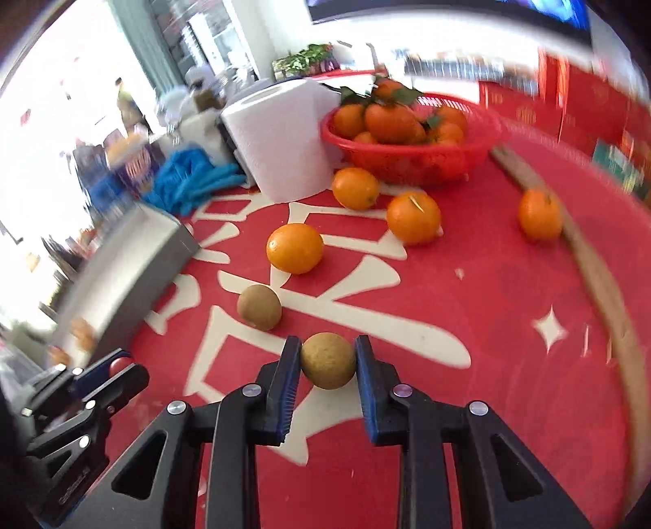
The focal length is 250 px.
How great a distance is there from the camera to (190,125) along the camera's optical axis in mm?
228

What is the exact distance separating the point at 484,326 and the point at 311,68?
1.98 m

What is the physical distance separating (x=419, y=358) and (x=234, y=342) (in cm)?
11.4

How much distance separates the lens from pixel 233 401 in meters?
0.07

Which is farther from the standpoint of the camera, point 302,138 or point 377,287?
point 302,138

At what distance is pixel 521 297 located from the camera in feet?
0.39

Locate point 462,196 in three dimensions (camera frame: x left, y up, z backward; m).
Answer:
(-0.109, 0.066, -0.175)

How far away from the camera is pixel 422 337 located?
0.12 m

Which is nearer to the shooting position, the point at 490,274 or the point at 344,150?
the point at 490,274

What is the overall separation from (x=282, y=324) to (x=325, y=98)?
205mm

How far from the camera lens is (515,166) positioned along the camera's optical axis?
0.560 ft

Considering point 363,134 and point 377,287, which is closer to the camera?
point 377,287

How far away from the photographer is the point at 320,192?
8.66 inches

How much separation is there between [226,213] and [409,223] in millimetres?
190

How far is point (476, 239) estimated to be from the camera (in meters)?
0.15

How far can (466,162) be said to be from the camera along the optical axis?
152 millimetres

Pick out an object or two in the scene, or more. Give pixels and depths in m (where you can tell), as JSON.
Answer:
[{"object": "long wooden stick", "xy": [602, 277]}, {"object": "paper roll", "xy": [281, 138], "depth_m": 0.174}, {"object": "round brown fruit", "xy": [328, 362], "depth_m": 0.102}]

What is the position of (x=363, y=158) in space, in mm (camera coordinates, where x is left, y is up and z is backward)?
(-27, 90, -172)
